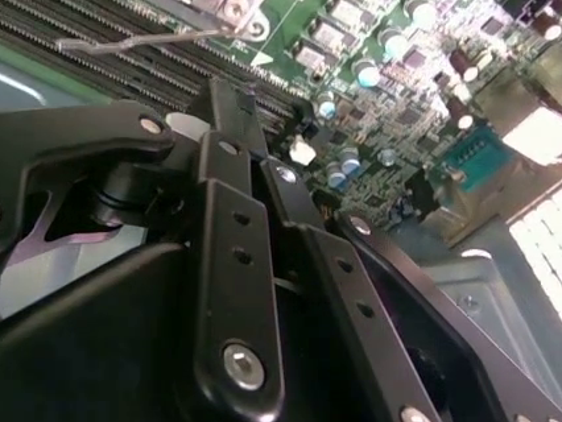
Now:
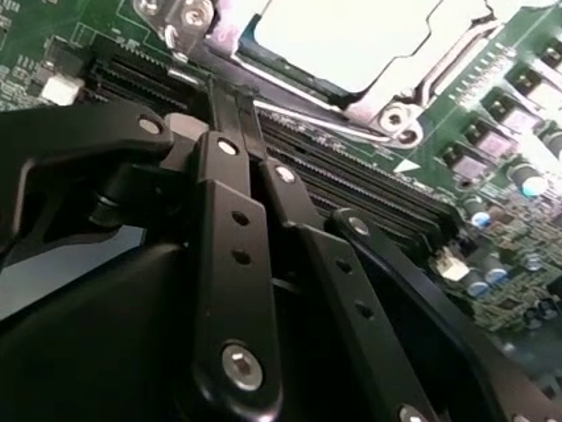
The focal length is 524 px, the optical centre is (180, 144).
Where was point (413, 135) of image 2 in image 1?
[261, 28]
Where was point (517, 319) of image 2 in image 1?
[384, 217]
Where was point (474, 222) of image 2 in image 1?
[322, 112]
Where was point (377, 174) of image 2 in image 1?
[237, 67]
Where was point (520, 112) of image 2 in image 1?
[345, 4]
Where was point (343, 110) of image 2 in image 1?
[192, 0]
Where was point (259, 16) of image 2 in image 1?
out of view
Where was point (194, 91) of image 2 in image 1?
out of view
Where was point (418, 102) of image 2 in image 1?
out of view
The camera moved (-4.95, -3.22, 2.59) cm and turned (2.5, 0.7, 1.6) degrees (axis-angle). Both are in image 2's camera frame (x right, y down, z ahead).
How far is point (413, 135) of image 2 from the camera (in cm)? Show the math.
Same point in image 1: (261, 28)
Lens distortion: small
Without the rotation = (261, 28) rotated by (-2.5, -0.7, -1.6) degrees = (251, 50)
Parallax in x = 251 − 413 = -162 px
Pixels from centre = 251 − 180 = 71 px
Depth = (focal length × move right − pixels from centre × move ahead) / parallax = (524 × (-4.95) − 71 × 2.59) / (-162) = (-2593.8 − 183.89) / (-162) = -2777.69 / (-162) = 17.1 cm
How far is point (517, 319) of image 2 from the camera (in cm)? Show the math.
Same point in image 1: (384, 217)
Lens distortion: small
Without the rotation = (384, 217) rotated by (-2.5, -0.7, -1.6) degrees = (380, 234)
Parallax in x = 380 − 517 = -137 px
Pixels from centre = 380 − 180 = 200 px
Depth = (focal length × move right − pixels from centre × move ahead) / parallax = (524 × (-4.95) − 200 × 2.59) / (-137) = (-2593.8 − 518) / (-137) = -3111.8 / (-137) = 22.7 cm
